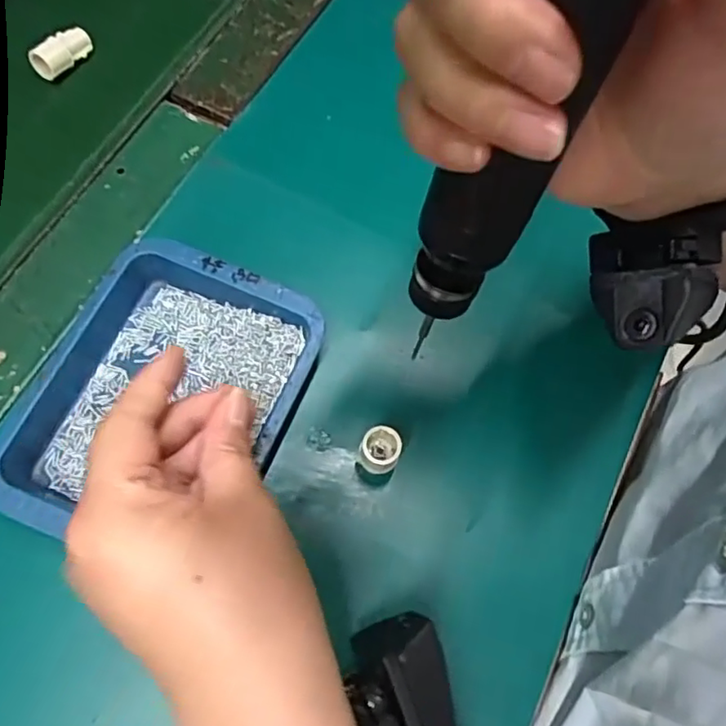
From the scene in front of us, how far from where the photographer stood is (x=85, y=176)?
0.38 metres

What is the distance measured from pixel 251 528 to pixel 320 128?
278mm

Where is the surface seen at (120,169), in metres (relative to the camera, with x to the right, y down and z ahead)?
(-0.149, -0.119, 0.375)

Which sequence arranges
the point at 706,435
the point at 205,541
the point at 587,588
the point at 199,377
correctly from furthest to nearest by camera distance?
the point at 199,377
the point at 587,588
the point at 706,435
the point at 205,541

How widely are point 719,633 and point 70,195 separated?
392 mm

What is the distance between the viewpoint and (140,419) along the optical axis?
0.21 metres

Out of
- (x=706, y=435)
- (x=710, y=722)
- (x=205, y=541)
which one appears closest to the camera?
(x=710, y=722)

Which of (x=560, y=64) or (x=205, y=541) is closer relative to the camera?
(x=560, y=64)

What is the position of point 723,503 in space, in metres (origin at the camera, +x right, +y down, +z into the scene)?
(0.121, 0.047, 0.197)

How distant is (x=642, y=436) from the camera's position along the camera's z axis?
13.17 inches

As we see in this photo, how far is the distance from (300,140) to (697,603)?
1.079 feet

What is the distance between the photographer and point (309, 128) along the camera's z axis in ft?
1.27

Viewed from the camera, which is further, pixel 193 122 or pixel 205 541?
pixel 193 122

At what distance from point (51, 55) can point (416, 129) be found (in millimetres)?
347

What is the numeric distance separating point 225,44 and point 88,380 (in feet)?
0.82

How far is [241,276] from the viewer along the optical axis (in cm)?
32.5

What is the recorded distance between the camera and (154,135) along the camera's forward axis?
385mm

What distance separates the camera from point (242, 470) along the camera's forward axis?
0.719 feet

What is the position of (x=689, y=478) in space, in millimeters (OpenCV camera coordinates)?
(129, 46, 231)

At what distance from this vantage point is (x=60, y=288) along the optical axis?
0.34 metres

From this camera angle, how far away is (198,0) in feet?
1.48

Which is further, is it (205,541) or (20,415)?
(20,415)

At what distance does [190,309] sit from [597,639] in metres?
0.26
